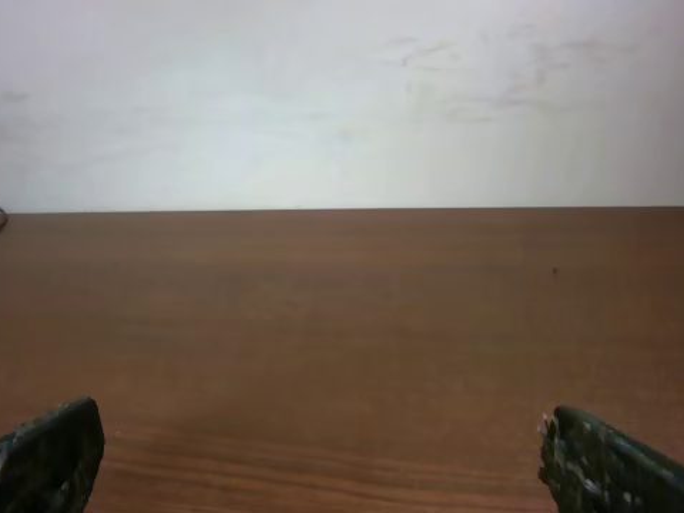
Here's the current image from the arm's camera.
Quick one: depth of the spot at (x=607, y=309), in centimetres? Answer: 40.4 centimetres
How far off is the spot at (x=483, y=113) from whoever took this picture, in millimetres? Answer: 558 millimetres
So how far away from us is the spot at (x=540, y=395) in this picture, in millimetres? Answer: 324 millimetres
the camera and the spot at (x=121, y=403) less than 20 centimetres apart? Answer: No
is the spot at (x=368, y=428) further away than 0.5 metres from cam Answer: No
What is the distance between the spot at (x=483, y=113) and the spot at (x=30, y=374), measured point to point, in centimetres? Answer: 53.9 centimetres
